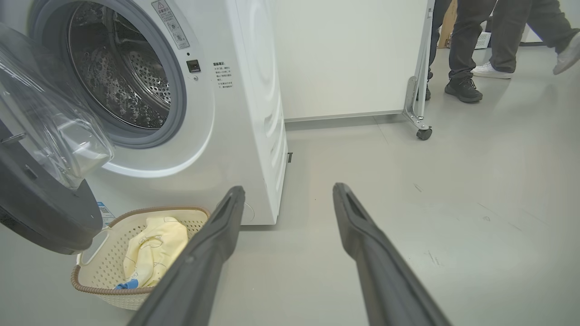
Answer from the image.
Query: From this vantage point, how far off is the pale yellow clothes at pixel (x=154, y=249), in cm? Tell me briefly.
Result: Depth: 53.4 centimeters.
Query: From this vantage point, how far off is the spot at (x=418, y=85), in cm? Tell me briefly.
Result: Depth: 103.2 centimeters.
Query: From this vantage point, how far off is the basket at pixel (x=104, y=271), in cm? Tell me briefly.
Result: Depth: 52.2 centimeters.
